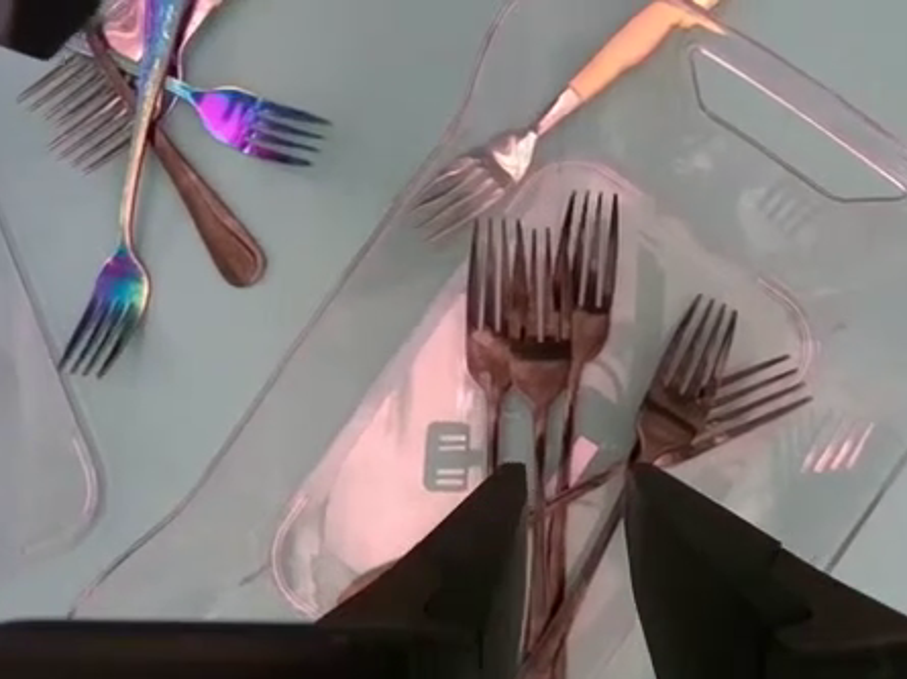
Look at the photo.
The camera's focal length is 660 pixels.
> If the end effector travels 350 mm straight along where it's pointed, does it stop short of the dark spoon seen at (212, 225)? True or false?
false
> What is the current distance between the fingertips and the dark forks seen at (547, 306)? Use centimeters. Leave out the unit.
16.8
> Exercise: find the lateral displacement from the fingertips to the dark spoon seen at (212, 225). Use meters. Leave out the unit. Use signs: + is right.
-0.140
